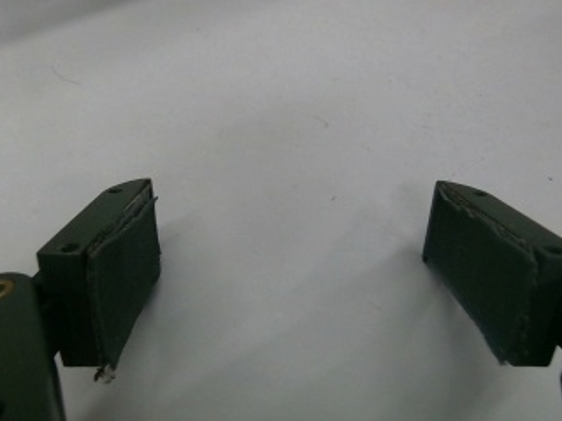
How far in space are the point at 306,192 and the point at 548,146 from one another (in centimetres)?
8.5

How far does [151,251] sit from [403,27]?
135mm

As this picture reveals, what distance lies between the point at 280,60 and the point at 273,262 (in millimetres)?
81

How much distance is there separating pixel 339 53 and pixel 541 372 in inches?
4.74

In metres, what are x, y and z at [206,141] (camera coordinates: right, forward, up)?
(-0.025, 0.125, 0.023)

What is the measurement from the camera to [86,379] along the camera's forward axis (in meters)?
0.089

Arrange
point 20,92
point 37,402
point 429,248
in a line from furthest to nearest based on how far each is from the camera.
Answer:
point 20,92, point 429,248, point 37,402

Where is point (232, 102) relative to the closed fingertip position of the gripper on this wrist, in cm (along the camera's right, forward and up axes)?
(-2.3, 2.1, 4.0)

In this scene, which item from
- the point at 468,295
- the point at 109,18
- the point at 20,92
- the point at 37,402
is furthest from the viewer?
the point at 109,18

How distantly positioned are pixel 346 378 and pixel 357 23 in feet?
0.439

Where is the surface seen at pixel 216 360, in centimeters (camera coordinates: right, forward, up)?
(-1.6, 9.3, -3.7)

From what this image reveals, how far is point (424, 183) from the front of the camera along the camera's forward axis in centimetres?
12.1

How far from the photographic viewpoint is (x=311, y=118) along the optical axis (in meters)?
0.131

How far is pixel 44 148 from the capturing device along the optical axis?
0.121 m

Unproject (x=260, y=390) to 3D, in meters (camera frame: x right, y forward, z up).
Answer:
(-0.005, 0.091, -0.043)

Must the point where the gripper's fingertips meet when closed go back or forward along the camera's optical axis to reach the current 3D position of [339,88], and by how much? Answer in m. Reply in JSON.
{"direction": "forward", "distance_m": 0.027}

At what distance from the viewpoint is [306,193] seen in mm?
117

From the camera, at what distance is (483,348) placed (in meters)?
0.098

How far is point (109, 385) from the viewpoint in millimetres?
89

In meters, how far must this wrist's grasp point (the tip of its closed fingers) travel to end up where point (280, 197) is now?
0.010

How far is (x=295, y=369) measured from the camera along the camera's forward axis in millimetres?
93

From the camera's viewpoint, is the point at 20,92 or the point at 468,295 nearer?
the point at 468,295

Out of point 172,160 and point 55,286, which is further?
point 172,160

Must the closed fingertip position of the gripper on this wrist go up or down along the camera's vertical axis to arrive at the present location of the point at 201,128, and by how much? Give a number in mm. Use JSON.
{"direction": "up", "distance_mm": 29}

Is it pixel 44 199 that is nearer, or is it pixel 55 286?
pixel 55 286

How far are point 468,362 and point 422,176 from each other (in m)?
0.055

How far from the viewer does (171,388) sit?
9.0 cm
